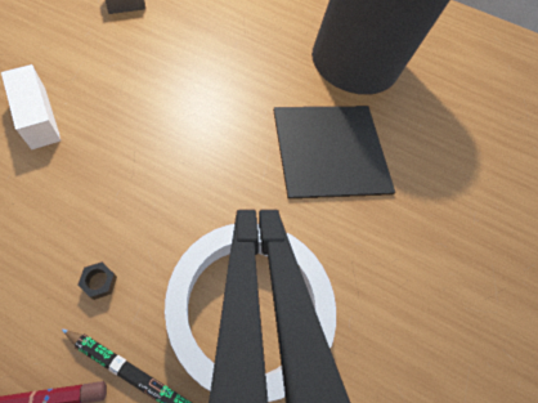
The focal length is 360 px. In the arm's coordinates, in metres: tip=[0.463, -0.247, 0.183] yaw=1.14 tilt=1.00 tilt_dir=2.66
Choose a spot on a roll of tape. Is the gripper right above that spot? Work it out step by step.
Roll of tape: at (215, 251)
Going straight down, the gripper lands at: (235, 278)
Offset right in the image ≈ -0.014 m
Offset up in the image ≈ 0.011 m
Image right, in the arm's axes = (cos(yaw), sin(yaw)) = (cos(1.14), sin(1.14)) = (0.418, 0.909)
Image up, in the arm's axes = (-sin(yaw), cos(yaw)) = (-0.909, 0.418)
Move = offset right * image right + offset up * image up = -0.014 * (0.418, 0.909) + 0.011 * (-0.909, 0.418) = (-0.016, -0.008) m
New position = tip + move = (0.463, -0.247) + (-0.016, -0.008) = (0.447, -0.255) m
Length of the move = sqrt((-0.016)^2 + (-0.008)^2) = 0.018 m
Lined up (within 0.02 m)? 0.018 < 0.02, so yes
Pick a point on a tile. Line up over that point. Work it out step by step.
Tile: at (331, 152)
Going straight down, the gripper lands at: (235, 278)
Offset right in the image ≈ 0.078 m
Offset up in the image ≈ 0.099 m
Image right, in the arm's axes = (cos(yaw), sin(yaw)) = (cos(1.14), sin(1.14)) = (0.418, 0.909)
Image up, in the arm's axes = (-sin(yaw), cos(yaw)) = (-0.909, 0.418)
Move = offset right * image right + offset up * image up = 0.078 * (0.418, 0.909) + 0.099 * (-0.909, 0.418) = (-0.057, 0.112) m
New position = tip + move = (0.463, -0.247) + (-0.057, 0.112) = (0.406, -0.135) m
Length of the move = sqrt((-0.057)^2 + 0.112^2) = 0.126 m
Lined up to begin with (within 0.02 m)? 0.126 >= 0.02, so no
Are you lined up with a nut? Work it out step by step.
Nut: at (92, 272)
Going straight down, the gripper lands at: (235, 278)
Offset right in the image ≈ -0.091 m
Offset up in the image ≈ 0.001 m
Image right, in the arm's axes = (cos(yaw), sin(yaw)) = (cos(1.14), sin(1.14)) = (0.418, 0.909)
Image up, in the arm's axes = (-sin(yaw), cos(yaw)) = (-0.909, 0.418)
Move = offset right * image right + offset up * image up = -0.091 * (0.418, 0.909) + 0.001 * (-0.909, 0.418) = (-0.039, -0.082) m
New position = tip + move = (0.463, -0.247) + (-0.039, -0.082) = (0.424, -0.329) m
Length of the move = sqrt((-0.039)^2 + (-0.082)^2) = 0.091 m
Lined up (within 0.02 m)? 0.091 >= 0.02, so no
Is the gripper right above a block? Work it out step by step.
Block: at (30, 107)
Going straight down, the gripper lands at: (235, 278)
Offset right in the image ≈ -0.148 m
Offset up in the image ≈ 0.114 m
Image right, in the arm's axes = (cos(yaw), sin(yaw)) = (cos(1.14), sin(1.14)) = (0.418, 0.909)
Image up, in the arm's axes = (-sin(yaw), cos(yaw)) = (-0.909, 0.418)
Move = offset right * image right + offset up * image up = -0.148 * (0.418, 0.909) + 0.114 * (-0.909, 0.418) = (-0.165, -0.087) m
New position = tip + move = (0.463, -0.247) + (-0.165, -0.087) = (0.298, -0.334) m
Length of the move = sqrt((-0.165)^2 + (-0.087)^2) = 0.187 m
Lined up (within 0.02 m)? 0.187 >= 0.02, so no
